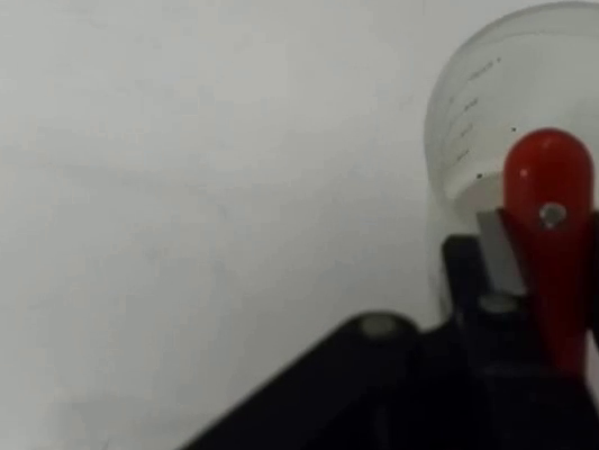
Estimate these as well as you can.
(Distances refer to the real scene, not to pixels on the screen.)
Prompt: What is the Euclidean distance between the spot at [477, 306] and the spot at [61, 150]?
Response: 20.7 cm.

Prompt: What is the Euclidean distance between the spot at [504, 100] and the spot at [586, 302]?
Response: 6.6 cm.

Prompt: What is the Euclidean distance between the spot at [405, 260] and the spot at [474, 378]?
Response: 17.3 cm.

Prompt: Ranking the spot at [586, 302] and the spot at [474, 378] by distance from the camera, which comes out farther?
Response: The spot at [586, 302].

